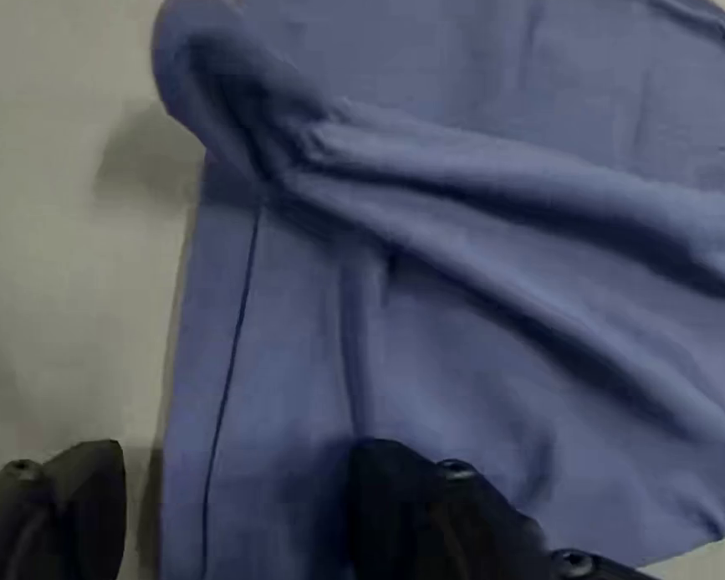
[INFO] pixel (198, 144) depth from viewpoint (centimetres): 12
[INFO] point-to-point distance pixel (198, 144)–pixel (227, 332) (centimetres): 5
[INFO] pixel (53, 264) depth value (centimetres): 10
[INFO] pixel (384, 333) range from camera (centimetres): 15
[INFO] farther from camera (pixel (468, 175) vs pixel (227, 332)): pixel (468, 175)
[INFO] camera range to pixel (487, 173) (centimetres): 16
[INFO] pixel (450, 346) camera distance (centimetres): 16
